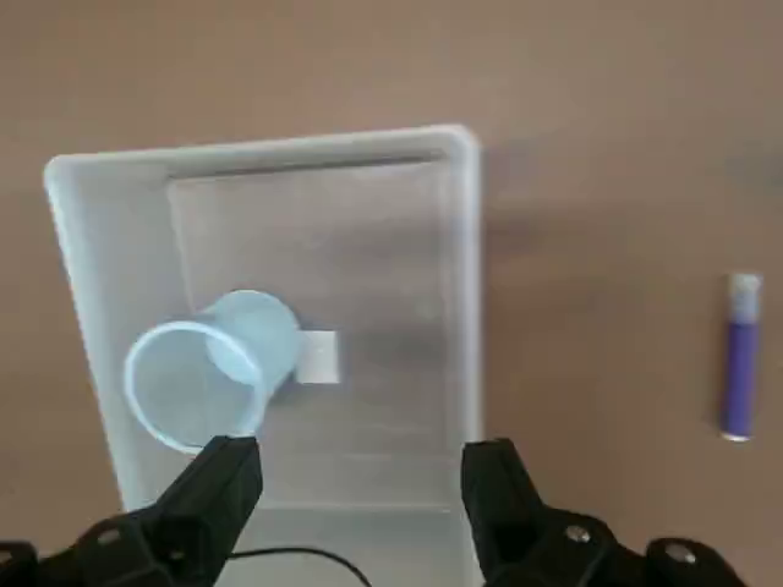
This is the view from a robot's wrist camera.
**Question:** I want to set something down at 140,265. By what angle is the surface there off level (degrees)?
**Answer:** Around 85°

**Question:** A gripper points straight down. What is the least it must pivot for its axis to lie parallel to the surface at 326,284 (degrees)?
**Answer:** Around 90°

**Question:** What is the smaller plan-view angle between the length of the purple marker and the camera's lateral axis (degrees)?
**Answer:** Around 84°

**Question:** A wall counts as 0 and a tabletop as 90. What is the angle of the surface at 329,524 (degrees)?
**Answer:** Around 14°

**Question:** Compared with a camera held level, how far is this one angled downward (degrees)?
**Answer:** Around 75°

